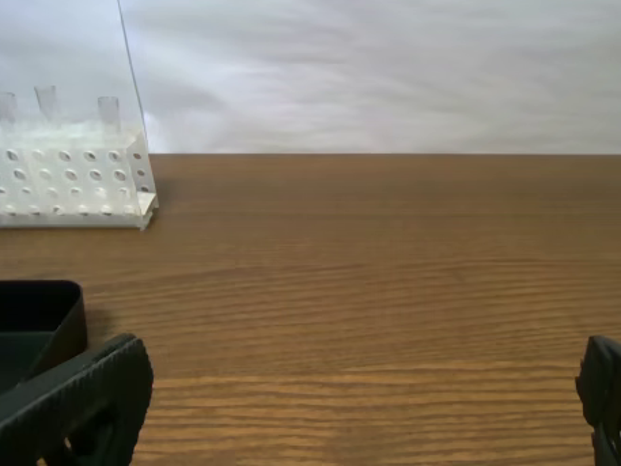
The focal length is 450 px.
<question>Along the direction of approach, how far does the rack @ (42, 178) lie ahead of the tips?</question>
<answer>Estimated 27.9 cm.</answer>
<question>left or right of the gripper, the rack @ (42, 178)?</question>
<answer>Should be left.</answer>
